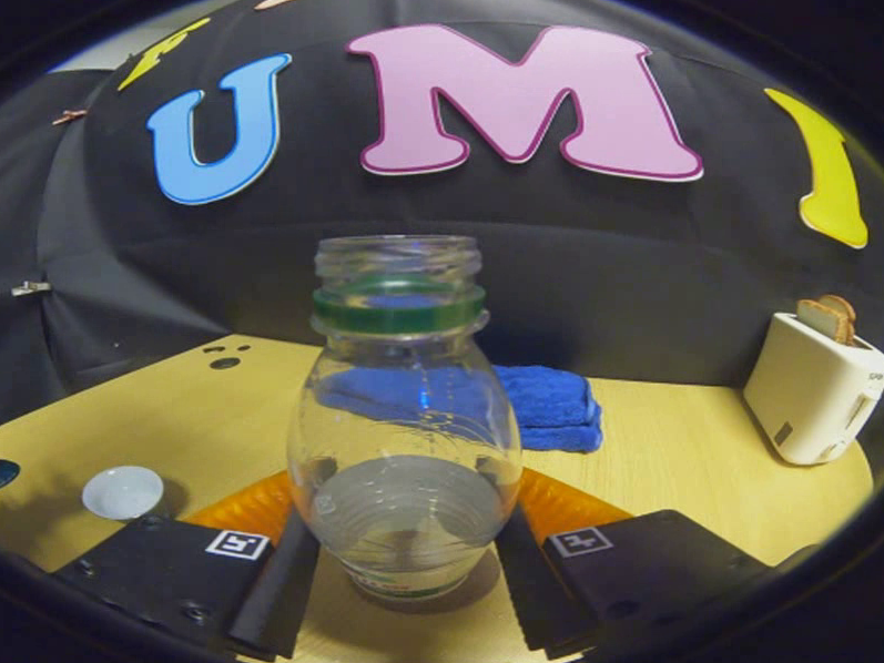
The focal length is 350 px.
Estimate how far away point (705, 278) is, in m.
0.29
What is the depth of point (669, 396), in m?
0.35
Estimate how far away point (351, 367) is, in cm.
8.2
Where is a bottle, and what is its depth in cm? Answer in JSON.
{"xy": [405, 439], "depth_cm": 7.8}
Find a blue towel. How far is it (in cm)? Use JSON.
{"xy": [371, 391], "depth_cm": 7.9}
